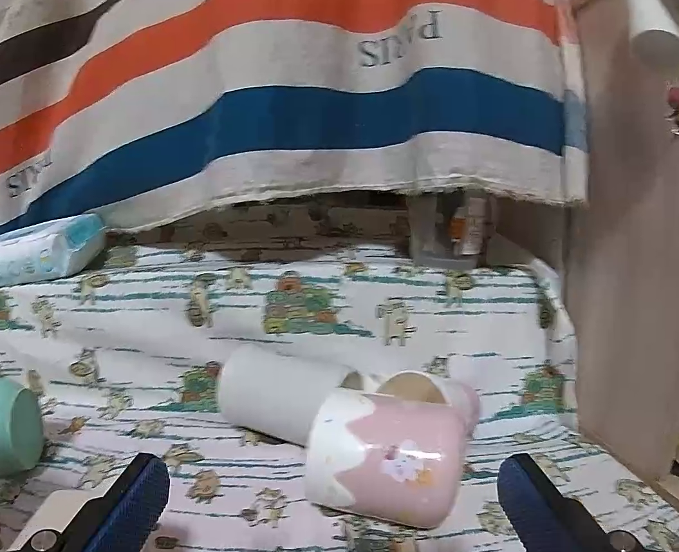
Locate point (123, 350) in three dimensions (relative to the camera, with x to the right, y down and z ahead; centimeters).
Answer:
(-23.4, 7.3, 37.9)

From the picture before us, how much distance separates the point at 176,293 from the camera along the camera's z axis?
14.86 inches

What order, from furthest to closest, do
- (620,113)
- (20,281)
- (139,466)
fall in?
(20,281)
(620,113)
(139,466)

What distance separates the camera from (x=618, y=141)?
31.0 centimetres

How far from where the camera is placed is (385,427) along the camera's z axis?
21.8cm

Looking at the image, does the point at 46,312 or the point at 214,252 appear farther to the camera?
the point at 214,252

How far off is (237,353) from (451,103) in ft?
0.983

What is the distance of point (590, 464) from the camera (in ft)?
0.917

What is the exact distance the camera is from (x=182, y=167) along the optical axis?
0.404 metres

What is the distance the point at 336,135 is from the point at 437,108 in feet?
0.356

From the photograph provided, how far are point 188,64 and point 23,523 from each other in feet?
1.499

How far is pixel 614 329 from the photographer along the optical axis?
326mm

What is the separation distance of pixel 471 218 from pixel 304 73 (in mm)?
221

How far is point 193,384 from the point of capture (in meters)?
0.397

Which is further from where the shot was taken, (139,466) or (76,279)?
(76,279)

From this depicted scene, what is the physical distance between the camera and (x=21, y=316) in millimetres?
358

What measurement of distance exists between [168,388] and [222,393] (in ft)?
0.358

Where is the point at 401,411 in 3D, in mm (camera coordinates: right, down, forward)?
(38, 82, 228)

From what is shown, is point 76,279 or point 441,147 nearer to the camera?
point 441,147

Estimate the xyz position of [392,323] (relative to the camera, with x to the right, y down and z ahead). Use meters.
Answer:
(0.055, 0.049, 0.405)

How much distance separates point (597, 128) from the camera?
33.9 cm

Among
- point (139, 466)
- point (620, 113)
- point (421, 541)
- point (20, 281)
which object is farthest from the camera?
point (20, 281)

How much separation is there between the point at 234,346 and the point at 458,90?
0.330m
